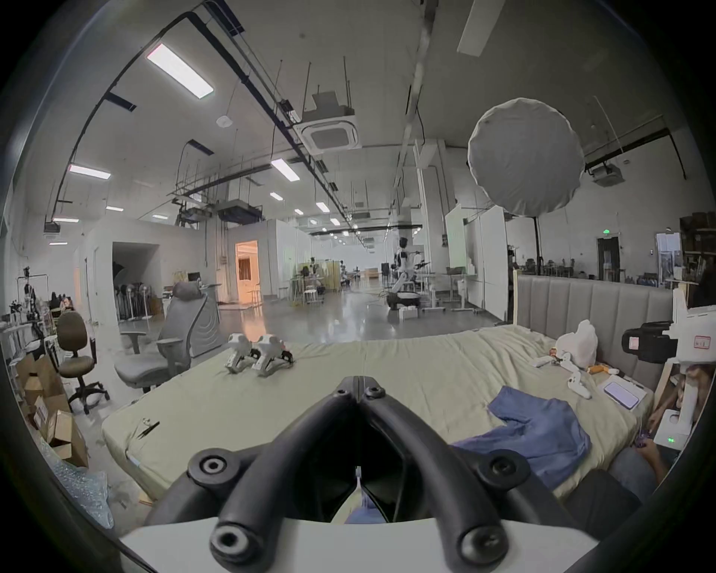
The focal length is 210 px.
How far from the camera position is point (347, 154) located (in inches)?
244.73

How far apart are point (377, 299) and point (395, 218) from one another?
3365 mm

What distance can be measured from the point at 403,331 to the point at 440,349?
2084mm

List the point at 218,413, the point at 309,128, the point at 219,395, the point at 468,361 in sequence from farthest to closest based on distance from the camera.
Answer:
the point at 309,128
the point at 468,361
the point at 219,395
the point at 218,413

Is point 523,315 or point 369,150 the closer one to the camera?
point 523,315

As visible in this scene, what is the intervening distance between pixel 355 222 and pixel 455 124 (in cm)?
487.8

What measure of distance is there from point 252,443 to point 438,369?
74.3cm

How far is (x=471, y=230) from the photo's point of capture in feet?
12.299

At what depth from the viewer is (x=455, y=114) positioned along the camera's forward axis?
3876 mm

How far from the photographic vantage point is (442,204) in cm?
568.6

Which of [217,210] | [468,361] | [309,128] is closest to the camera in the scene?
[468,361]

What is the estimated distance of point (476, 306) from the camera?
384.0 centimetres

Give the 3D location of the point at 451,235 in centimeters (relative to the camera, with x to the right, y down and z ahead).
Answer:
(207.3, -115.5, 434.3)

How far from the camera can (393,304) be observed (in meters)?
4.292

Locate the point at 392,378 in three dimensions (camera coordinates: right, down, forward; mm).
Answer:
(133, 368, 790)

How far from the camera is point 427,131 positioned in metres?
4.808

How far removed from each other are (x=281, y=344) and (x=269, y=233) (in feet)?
22.182

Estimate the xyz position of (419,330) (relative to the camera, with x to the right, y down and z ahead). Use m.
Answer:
(0.895, 0.638, 2.988)

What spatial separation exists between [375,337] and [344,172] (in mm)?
6680

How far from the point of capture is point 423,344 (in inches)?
44.30

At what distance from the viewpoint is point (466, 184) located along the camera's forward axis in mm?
5705
